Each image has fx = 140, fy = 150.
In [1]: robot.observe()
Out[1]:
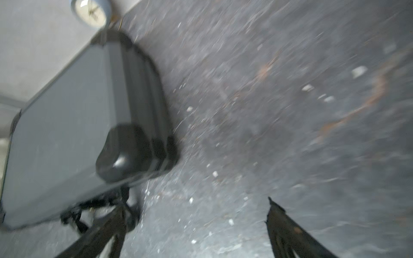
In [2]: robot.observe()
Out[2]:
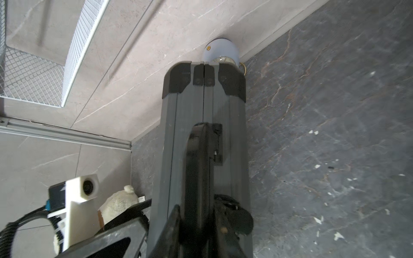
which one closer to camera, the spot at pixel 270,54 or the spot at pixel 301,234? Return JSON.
{"value": "spot at pixel 301,234"}

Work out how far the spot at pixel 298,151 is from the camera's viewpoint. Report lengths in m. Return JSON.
{"value_m": 0.257}

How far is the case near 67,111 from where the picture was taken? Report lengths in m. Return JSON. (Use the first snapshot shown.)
{"value_m": 0.213}

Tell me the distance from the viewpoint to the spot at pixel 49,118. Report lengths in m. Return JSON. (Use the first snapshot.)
{"value_m": 0.230}

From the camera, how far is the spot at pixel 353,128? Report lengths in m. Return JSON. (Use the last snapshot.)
{"value_m": 0.220}

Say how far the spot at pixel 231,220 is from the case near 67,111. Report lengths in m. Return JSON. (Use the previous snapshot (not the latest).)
{"value_m": 0.271}

